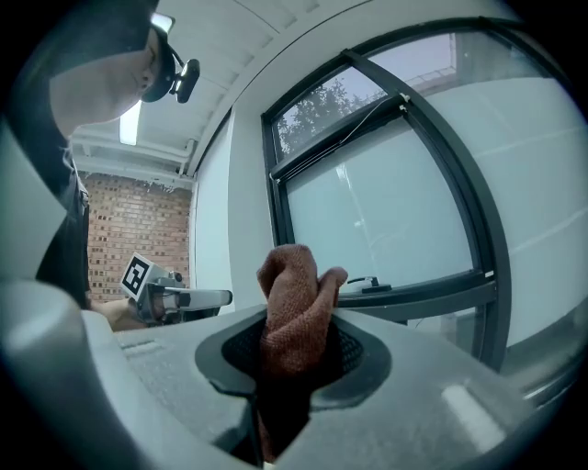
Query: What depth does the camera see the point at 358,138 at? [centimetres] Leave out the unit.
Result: 62.4
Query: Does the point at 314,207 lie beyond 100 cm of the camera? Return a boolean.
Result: False
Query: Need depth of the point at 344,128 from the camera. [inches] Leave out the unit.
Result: 22.3
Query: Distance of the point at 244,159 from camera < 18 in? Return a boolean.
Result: False
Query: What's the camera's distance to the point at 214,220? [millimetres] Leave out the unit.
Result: 922
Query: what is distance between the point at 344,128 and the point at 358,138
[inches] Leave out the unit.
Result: 4.6
